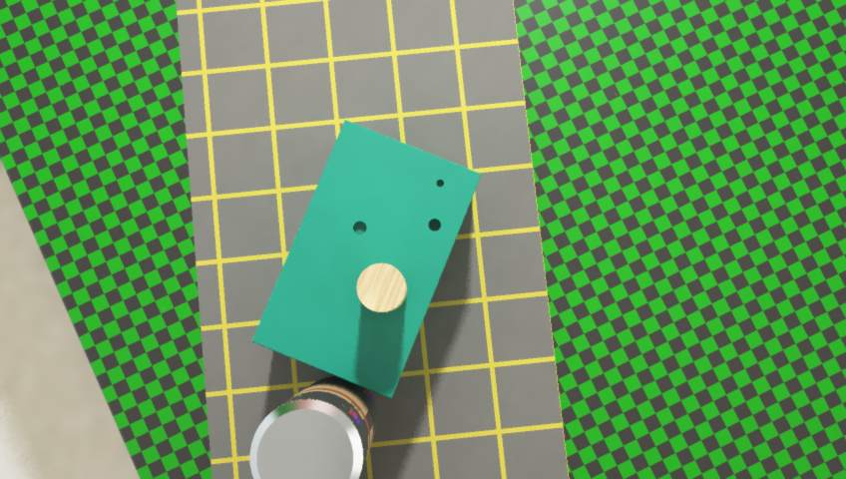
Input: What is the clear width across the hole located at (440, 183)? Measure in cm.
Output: 0.4
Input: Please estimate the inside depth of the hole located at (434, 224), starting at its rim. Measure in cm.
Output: 0.8
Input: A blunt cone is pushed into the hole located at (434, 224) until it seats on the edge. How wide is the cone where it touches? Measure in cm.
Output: 0.7
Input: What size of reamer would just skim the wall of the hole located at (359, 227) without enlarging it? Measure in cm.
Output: 0.8
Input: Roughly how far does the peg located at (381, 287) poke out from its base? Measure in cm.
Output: 4.0
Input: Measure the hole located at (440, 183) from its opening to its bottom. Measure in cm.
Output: 0.3
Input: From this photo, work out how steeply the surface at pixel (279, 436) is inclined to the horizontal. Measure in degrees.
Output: 0
